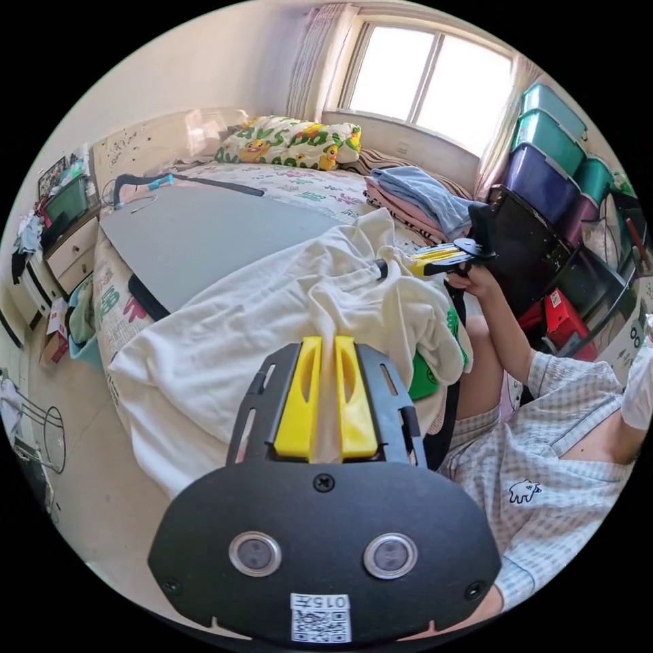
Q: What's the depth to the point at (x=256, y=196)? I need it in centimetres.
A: 62.1 centimetres
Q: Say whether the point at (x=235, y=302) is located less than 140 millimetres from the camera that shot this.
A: No
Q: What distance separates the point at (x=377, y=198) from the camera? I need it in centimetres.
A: 72.0 centimetres
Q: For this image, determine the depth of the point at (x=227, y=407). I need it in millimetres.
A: 204 millimetres
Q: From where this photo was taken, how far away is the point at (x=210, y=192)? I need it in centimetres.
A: 65.2 centimetres
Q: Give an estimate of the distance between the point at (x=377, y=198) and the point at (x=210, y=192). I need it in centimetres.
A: 78.5 centimetres
